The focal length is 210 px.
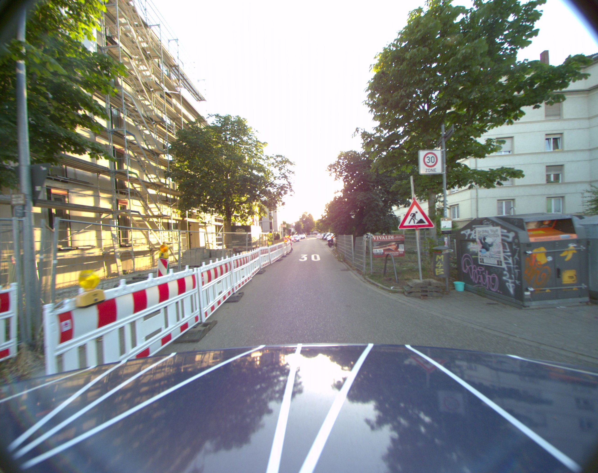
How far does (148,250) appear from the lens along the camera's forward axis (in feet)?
41.0

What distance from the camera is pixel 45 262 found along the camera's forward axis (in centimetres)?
315

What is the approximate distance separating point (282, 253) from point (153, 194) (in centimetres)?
999

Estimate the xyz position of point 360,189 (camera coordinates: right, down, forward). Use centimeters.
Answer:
(386, -317, 1340)

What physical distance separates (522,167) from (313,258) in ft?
74.1

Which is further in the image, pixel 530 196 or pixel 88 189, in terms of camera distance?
pixel 530 196

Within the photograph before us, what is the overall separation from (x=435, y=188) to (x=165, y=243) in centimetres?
1701

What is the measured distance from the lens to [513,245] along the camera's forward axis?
3.97 m

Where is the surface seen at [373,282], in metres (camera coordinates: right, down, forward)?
(2.52, 1.48, 7.19)

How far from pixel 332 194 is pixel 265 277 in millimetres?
9918

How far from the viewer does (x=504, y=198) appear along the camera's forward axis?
20371 millimetres

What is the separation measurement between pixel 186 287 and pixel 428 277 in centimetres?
645

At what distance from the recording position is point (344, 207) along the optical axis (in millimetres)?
14444

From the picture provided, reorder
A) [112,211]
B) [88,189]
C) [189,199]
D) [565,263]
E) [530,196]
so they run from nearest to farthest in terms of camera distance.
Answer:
[565,263] → [88,189] → [112,211] → [189,199] → [530,196]

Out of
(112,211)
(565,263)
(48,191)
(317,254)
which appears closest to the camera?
(565,263)

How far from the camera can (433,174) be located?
5155mm

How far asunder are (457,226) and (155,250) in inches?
1099

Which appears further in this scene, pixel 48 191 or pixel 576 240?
pixel 48 191

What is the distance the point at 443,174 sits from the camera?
515cm

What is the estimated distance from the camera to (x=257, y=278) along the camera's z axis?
934 centimetres

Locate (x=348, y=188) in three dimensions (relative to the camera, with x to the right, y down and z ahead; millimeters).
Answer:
(3331, -3483, 14484)

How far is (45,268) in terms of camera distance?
3144 millimetres

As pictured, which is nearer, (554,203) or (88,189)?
(88,189)
